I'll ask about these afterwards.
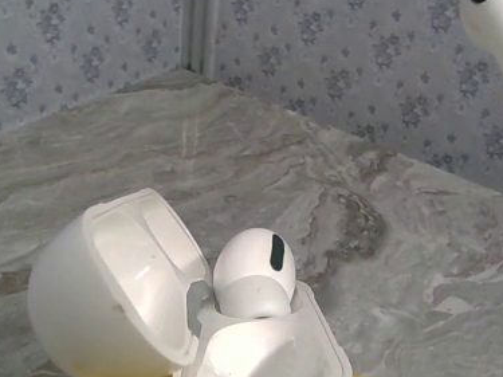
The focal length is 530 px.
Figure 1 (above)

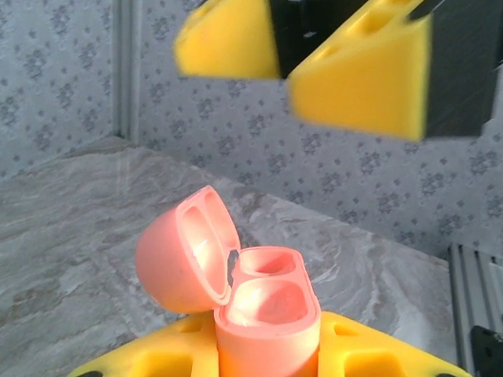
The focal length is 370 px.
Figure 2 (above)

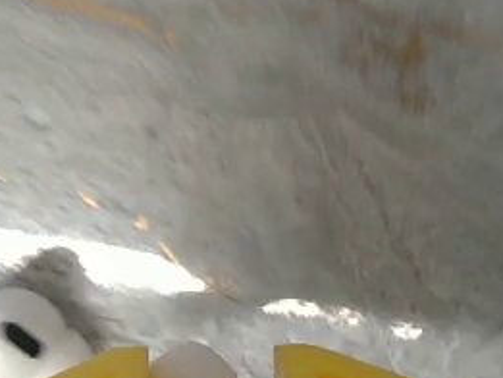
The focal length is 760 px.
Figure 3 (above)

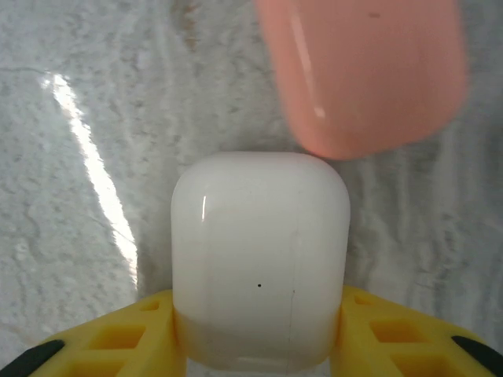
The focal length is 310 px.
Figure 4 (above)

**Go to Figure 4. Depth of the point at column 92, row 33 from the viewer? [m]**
Approximately 0.082 m

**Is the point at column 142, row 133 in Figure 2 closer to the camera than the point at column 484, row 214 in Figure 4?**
Nope

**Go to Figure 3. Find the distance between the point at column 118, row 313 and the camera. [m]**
Approximately 0.129 m

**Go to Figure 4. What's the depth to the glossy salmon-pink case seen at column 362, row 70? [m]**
Approximately 0.068 m

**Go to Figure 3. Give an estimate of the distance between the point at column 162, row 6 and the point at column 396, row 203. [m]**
Approximately 0.046 m

